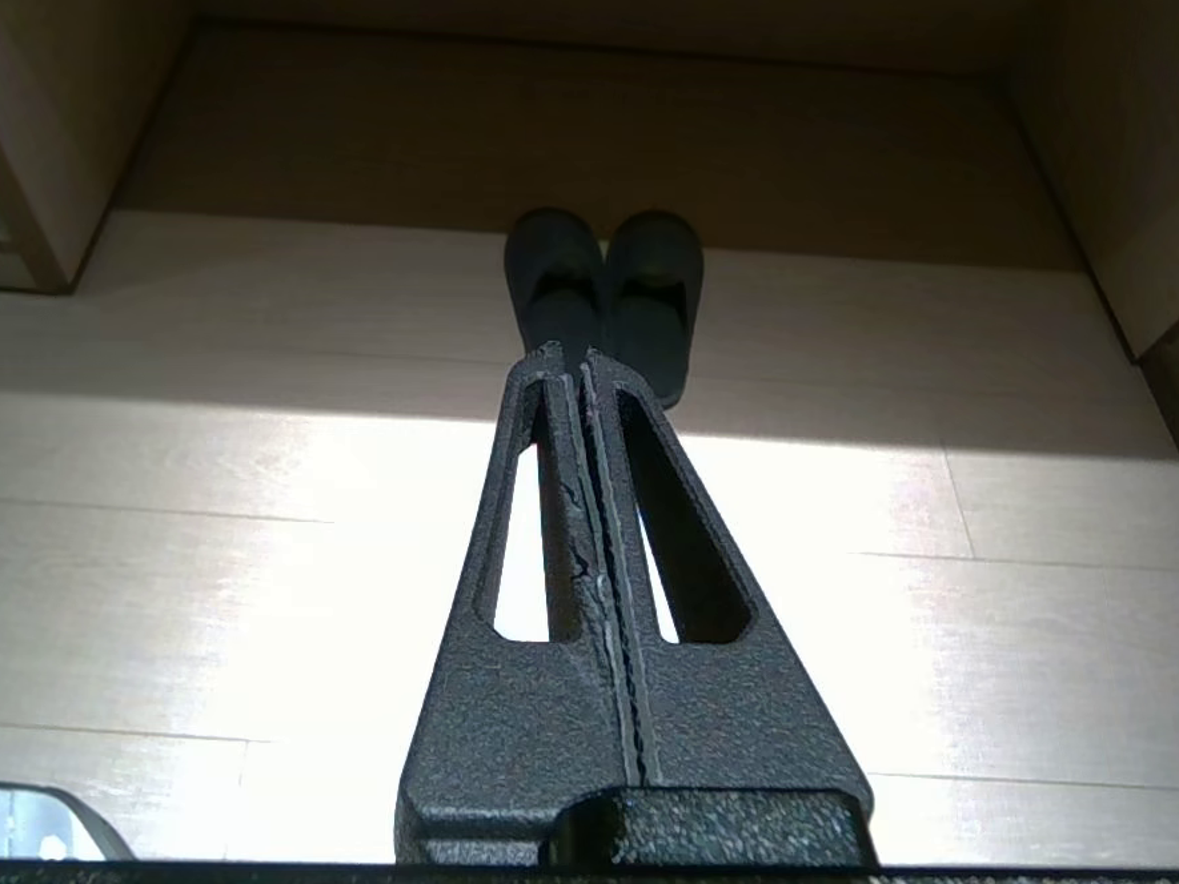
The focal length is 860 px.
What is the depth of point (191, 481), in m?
0.806
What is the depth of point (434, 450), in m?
0.838
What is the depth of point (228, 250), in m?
0.972
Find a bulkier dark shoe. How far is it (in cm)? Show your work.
Position in the image: (656, 266)
Edge pixels: (602, 300), (696, 314)
Size in pixels = √((696 - 602)² + (314 - 300)²) = 95 px
Actual size ≈ 10.2 cm
Depth = focal length · actual size / size in pixels = 860 · 10.2 / 95 = 92.3 cm
